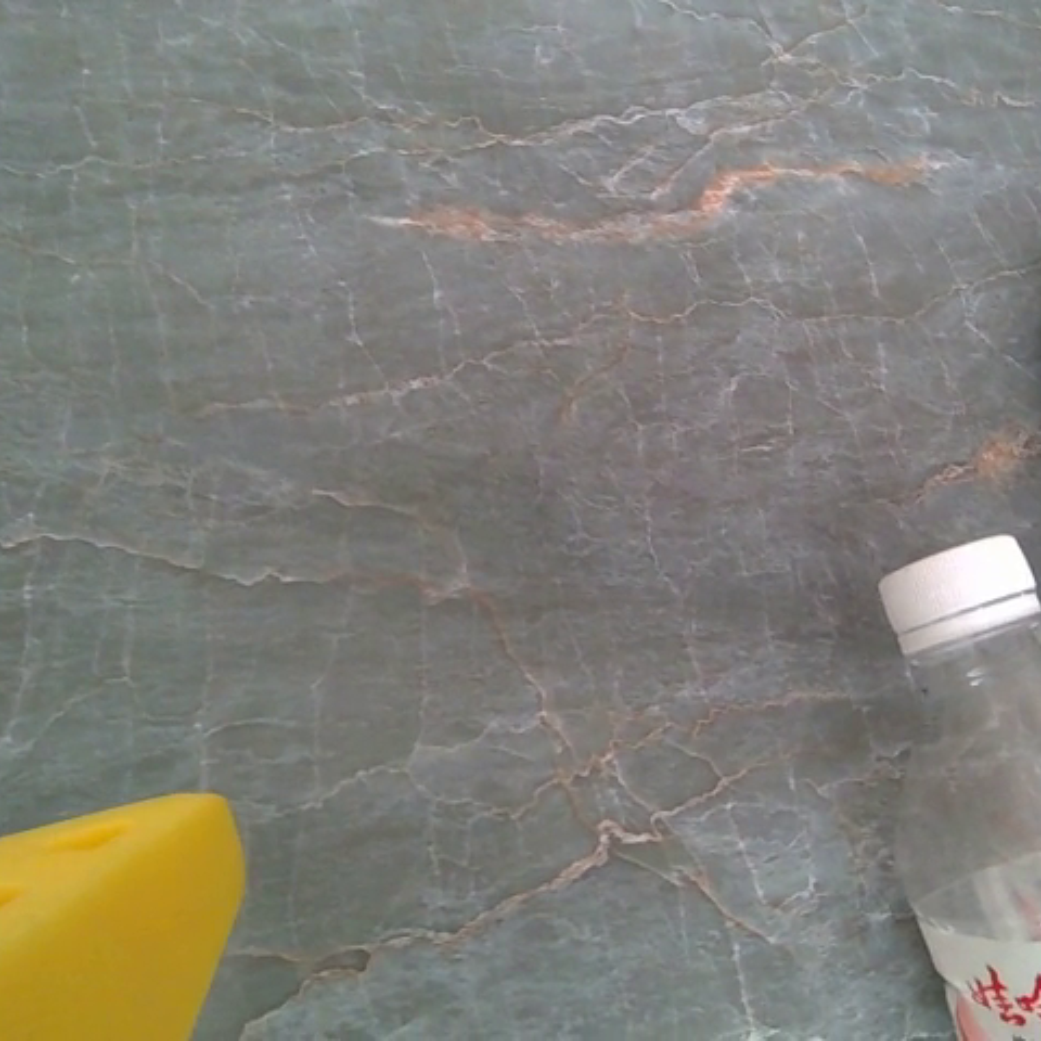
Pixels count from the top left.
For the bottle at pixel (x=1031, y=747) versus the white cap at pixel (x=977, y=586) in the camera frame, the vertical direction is down.
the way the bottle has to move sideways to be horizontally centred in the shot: left.
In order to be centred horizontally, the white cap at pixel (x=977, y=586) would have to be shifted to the left.
